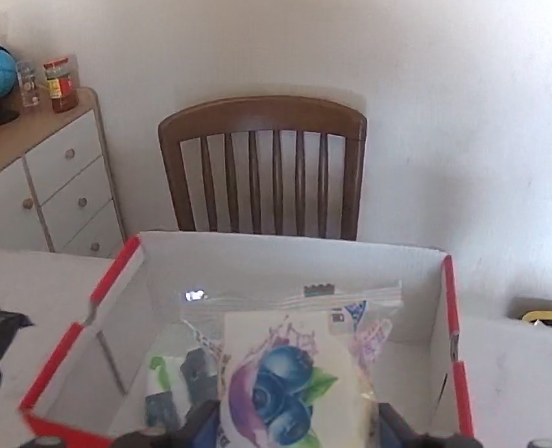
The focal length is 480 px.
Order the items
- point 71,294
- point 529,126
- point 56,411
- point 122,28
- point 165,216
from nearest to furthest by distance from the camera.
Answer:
point 56,411 < point 71,294 < point 529,126 < point 122,28 < point 165,216

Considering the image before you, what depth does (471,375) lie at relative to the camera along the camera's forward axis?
398mm

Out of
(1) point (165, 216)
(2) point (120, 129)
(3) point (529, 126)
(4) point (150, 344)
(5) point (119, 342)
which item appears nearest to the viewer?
(5) point (119, 342)

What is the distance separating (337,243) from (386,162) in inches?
29.67

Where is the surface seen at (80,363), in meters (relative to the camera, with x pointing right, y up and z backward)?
(-0.148, -0.100, -0.331)

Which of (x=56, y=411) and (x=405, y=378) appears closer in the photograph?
(x=56, y=411)

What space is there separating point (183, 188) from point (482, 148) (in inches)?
27.11

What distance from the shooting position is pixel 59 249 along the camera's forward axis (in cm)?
108.3

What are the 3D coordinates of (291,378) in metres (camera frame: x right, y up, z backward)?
(0.004, -0.043, -0.129)

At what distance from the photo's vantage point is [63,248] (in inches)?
43.39

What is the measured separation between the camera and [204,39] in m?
1.050

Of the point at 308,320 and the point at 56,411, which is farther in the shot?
the point at 56,411

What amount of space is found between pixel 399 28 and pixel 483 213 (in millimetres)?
487

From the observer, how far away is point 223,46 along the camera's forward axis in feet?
3.450

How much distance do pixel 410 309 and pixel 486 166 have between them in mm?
756

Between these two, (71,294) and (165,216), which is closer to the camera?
(71,294)

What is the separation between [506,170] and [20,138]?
1128 millimetres

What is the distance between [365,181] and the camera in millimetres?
1144

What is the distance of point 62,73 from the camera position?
3.605 feet

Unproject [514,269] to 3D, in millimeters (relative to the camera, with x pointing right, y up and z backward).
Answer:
(625, -103, -1158)

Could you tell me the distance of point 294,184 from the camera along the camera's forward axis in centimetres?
114.1

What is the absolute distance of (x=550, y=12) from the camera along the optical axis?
823 millimetres

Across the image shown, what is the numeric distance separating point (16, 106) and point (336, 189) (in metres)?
0.904
